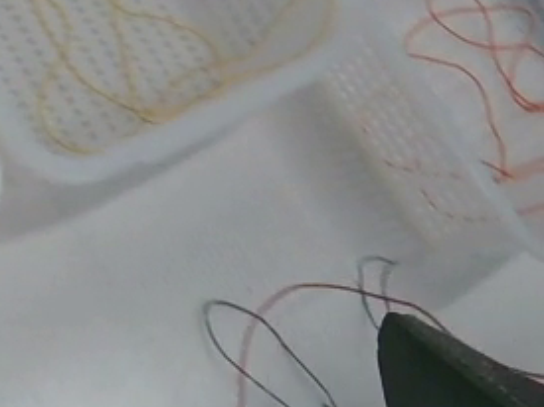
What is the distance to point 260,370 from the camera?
1.627ft

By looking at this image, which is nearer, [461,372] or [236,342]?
[461,372]

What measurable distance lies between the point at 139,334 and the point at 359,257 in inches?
7.29

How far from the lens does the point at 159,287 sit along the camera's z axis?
0.483m

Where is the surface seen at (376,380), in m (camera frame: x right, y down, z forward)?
(0.070, 0.121, 0.540)

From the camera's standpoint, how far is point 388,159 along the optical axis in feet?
1.966

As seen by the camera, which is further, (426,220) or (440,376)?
(426,220)

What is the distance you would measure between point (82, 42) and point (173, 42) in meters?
0.070

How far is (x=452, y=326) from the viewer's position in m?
0.594

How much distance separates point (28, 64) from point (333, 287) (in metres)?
0.256

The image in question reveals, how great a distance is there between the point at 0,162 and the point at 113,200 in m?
0.131

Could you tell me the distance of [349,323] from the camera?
1.797ft

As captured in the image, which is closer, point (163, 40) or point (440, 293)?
point (163, 40)

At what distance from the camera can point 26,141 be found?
1.187 ft

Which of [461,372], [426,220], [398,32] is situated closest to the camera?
[461,372]

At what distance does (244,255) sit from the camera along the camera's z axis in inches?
20.68

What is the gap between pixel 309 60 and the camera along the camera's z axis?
48.1 cm

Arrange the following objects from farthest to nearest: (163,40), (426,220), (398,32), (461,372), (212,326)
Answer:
(398,32)
(426,220)
(163,40)
(212,326)
(461,372)

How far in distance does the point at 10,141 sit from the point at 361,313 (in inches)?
11.49

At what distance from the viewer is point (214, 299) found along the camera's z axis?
19.70 inches

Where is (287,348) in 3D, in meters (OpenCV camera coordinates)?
(0.010, 0.096, 0.514)

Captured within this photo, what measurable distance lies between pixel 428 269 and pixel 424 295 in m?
0.023

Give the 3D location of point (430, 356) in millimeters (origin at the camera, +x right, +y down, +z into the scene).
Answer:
(25, 25, 128)
